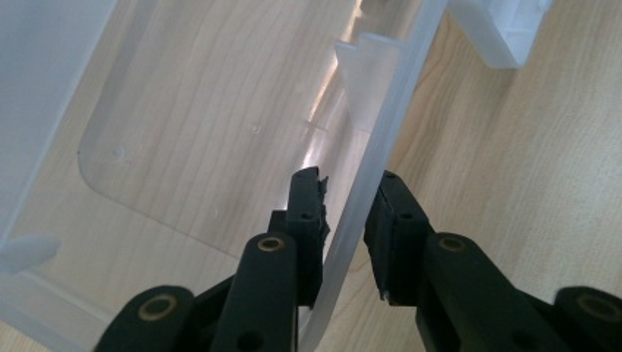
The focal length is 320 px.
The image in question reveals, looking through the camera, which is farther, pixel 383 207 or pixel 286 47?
pixel 286 47

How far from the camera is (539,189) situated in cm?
15.9

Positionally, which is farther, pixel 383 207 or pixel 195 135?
pixel 195 135

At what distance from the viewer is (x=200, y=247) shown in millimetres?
190

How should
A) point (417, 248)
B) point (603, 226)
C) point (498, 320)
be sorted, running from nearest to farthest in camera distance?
point (498, 320) → point (417, 248) → point (603, 226)

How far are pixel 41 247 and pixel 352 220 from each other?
0.223 metres

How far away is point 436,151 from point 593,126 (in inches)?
2.97

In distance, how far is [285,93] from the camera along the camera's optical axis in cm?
18.7

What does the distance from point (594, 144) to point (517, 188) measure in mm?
42

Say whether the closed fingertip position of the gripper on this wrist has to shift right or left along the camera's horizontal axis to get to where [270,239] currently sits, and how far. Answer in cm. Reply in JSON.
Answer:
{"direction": "left", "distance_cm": 1.9}

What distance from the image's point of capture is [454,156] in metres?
0.168

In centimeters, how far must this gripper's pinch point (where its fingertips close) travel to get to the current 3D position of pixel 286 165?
7.5

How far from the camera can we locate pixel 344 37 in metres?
0.182

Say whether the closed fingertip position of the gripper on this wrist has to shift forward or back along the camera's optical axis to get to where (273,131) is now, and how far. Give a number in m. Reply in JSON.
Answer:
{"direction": "forward", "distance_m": 0.073}

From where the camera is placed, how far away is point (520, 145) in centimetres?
16.2

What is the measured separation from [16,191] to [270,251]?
0.240 metres

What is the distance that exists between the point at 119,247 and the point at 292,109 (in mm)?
139

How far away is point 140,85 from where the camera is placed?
206 mm

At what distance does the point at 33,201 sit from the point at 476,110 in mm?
286

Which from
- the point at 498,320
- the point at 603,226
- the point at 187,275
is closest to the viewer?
the point at 498,320

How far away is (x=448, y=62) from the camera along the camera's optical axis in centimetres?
17.2

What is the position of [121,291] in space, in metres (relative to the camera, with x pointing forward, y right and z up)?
(0.197, -0.119, -0.072)

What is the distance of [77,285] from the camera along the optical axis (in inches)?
8.03

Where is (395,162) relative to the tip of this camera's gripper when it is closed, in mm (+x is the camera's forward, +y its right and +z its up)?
(61, 36, 15)

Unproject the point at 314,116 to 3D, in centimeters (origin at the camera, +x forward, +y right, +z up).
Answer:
(18.3, 0.2, 3.4)

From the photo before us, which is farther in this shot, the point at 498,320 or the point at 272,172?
the point at 272,172

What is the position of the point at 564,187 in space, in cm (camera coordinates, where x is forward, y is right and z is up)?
(15.7, 12.6, -0.5)
